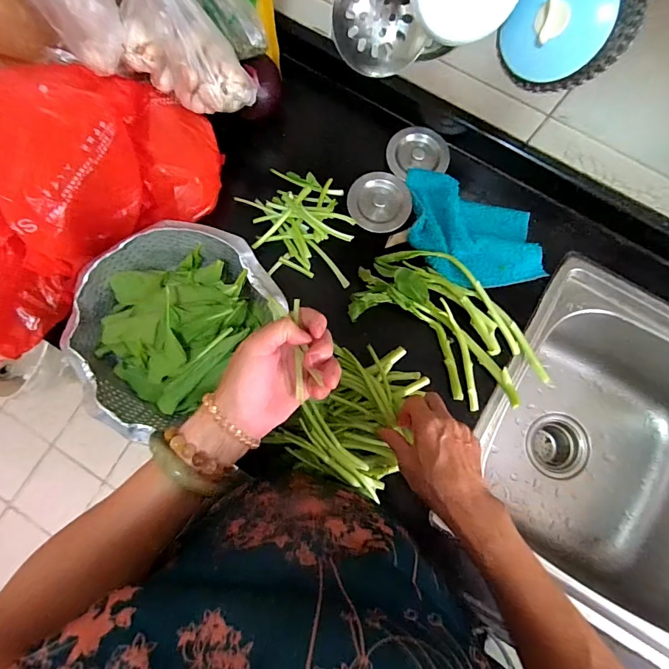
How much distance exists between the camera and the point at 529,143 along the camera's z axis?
1.844 feet

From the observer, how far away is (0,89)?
1.098 ft

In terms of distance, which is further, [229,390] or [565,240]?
[565,240]

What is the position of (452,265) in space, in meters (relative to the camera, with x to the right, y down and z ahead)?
(0.159, -0.094, 0.569)

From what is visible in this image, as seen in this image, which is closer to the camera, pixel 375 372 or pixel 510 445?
pixel 375 372

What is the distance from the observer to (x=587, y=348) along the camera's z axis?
819 mm

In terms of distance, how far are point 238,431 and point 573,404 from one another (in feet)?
2.295

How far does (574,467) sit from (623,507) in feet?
0.337

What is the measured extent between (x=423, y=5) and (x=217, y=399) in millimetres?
317

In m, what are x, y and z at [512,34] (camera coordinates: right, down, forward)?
(0.118, -0.199, 0.272)

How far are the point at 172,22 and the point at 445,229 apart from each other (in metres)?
0.395

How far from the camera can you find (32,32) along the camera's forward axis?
0.466m

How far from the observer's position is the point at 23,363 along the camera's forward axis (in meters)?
0.683

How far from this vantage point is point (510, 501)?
77.6 centimetres

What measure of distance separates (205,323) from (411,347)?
0.269m

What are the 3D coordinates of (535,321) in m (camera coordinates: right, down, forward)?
(0.276, -0.020, 0.587)

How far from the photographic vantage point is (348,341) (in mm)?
562

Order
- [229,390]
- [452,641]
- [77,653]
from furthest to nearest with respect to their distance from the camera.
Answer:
[229,390], [452,641], [77,653]

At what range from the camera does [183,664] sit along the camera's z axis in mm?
183

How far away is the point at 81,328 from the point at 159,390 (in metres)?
0.119

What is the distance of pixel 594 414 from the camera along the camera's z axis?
31.71 inches

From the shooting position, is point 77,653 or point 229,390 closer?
point 77,653

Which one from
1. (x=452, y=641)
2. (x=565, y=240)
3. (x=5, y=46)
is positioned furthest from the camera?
(x=565, y=240)
